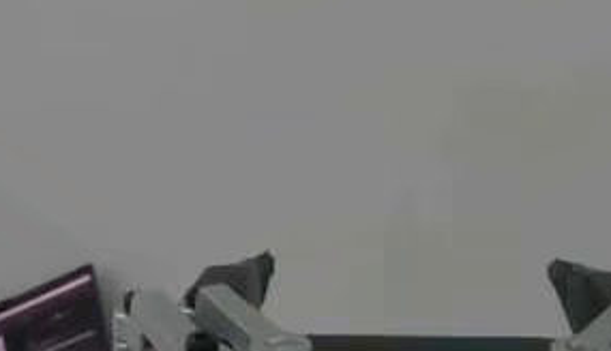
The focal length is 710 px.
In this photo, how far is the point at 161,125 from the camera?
2.698 feet

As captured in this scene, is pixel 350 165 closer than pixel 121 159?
Yes

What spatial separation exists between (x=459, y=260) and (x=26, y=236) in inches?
21.08

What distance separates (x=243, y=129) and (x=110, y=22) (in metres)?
0.208

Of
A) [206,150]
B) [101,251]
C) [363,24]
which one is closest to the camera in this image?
[363,24]

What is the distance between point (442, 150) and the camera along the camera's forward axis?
0.698 metres

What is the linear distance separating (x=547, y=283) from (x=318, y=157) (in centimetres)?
26.4

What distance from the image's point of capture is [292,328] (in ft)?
2.588

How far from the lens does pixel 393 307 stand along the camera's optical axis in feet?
2.428

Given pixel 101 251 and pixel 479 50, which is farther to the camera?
pixel 101 251

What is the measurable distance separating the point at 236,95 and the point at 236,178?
0.301 ft

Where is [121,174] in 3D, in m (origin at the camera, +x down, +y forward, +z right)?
(-0.004, 0.852, -0.211)

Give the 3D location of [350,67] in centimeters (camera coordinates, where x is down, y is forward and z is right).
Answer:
(-11.2, 72.4, 4.7)

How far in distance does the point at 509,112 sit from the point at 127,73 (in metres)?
0.437

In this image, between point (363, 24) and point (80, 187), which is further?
point (80, 187)

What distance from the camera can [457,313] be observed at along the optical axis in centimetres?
71.3

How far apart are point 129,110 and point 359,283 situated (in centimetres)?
33.0

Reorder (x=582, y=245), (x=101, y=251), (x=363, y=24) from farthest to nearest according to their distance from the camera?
(x=101, y=251)
(x=363, y=24)
(x=582, y=245)

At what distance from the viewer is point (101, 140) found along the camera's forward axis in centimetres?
85.7

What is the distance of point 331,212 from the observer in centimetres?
75.5

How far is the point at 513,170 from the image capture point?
672 mm

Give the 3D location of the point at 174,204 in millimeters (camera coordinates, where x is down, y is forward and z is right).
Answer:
(31, 829, -145)

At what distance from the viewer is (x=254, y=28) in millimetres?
762
